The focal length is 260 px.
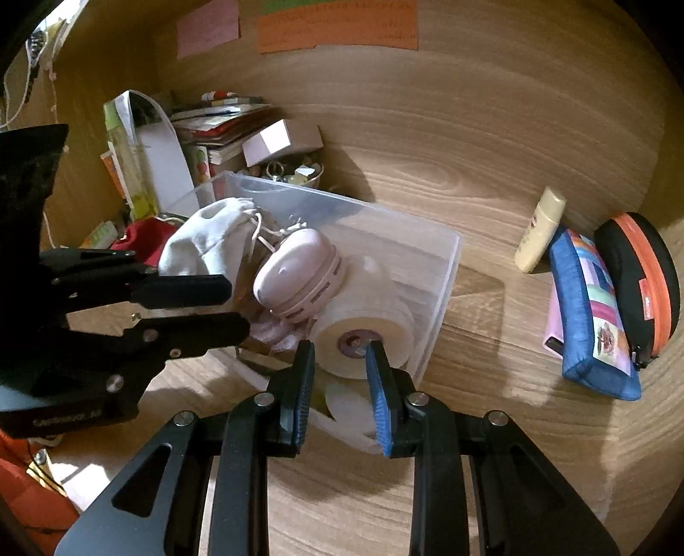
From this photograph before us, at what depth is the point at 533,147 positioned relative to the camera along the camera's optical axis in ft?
0.644

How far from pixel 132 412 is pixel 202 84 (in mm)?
456

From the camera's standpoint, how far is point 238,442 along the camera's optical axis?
0.058 metres

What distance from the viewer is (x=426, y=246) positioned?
195mm

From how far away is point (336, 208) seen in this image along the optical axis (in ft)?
0.712

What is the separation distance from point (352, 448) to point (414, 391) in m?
0.094

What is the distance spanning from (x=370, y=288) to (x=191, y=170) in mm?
284

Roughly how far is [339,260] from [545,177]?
0.849 ft

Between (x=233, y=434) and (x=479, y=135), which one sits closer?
(x=233, y=434)

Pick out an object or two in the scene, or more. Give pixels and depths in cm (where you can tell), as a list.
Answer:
- pink case [294, 274]: 14.9 cm
- tape roll [364, 338]
- cream bottle [539, 231]: 21.3 cm
- white pouch [209, 244]: 14.2 cm
- table [549, 438]

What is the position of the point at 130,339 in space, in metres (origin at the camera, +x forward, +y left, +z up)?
(0.079, 0.081, -0.022)

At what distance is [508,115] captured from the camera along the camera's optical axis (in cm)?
18.8

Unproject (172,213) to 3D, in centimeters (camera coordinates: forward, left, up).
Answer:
(21.4, 16.1, 6.9)

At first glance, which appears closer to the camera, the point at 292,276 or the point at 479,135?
the point at 292,276

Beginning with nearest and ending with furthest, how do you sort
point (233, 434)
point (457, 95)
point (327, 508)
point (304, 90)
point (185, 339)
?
point (233, 434)
point (185, 339)
point (327, 508)
point (457, 95)
point (304, 90)

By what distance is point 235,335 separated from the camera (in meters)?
0.118

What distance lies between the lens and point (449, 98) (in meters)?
0.208

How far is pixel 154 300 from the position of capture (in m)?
0.116
